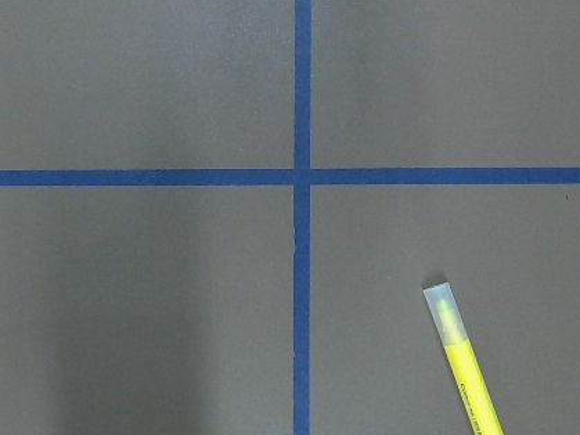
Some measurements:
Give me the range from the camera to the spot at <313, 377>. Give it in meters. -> 0.387 m
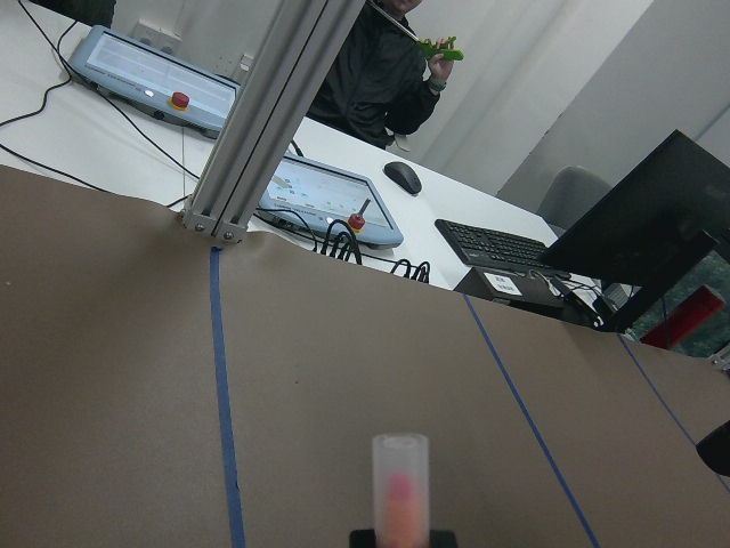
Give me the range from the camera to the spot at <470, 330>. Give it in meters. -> 0.737 m
